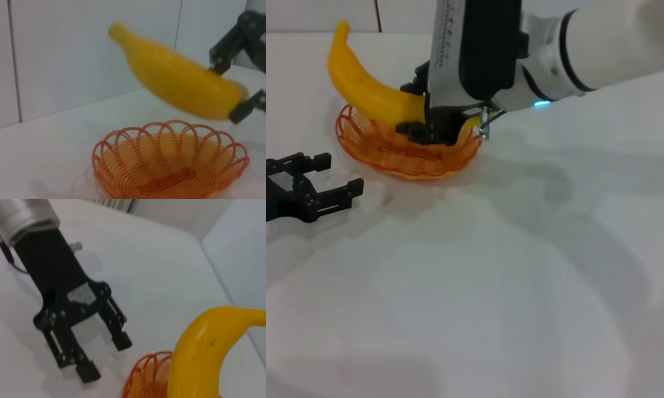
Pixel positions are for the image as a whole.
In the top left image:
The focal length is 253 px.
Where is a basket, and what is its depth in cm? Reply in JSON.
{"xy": [170, 164], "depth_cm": 31.2}
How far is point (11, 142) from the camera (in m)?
0.35
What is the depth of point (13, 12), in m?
0.34
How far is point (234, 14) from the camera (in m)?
0.81
